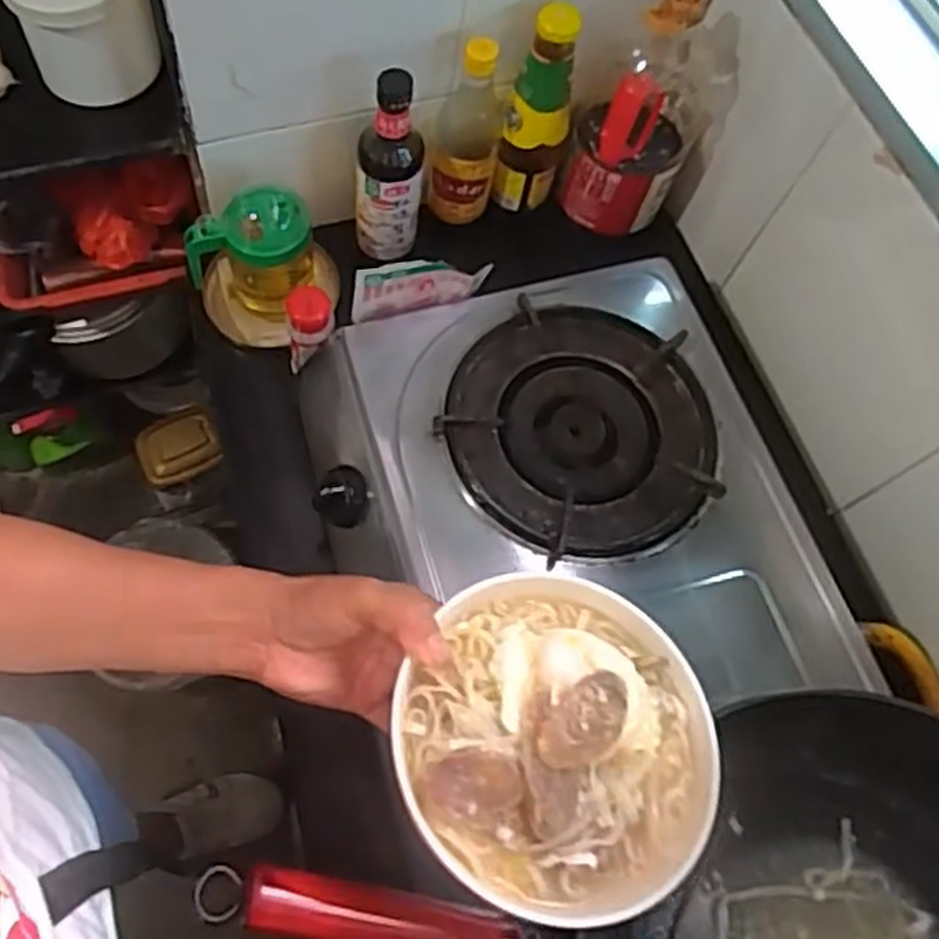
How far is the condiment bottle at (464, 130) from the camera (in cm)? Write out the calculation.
Edge pixels: (484, 36), (452, 225)
True size ~ 19.3 cm
Size in pixels = sqrt((484 - 452)**2 + (225 - 36)**2) = 192 px
Focal length ~ 880 px
Distance = focal length * true size / size in pixels = 880 * 19.3 / 192 = 88.5 cm
